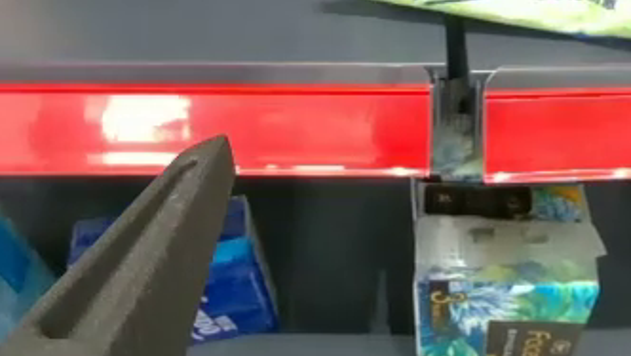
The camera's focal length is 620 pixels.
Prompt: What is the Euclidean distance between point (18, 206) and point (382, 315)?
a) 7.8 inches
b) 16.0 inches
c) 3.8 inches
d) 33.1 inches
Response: b

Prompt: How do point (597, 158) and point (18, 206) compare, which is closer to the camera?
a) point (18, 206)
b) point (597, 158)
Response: b

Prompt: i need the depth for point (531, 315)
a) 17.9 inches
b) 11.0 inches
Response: a

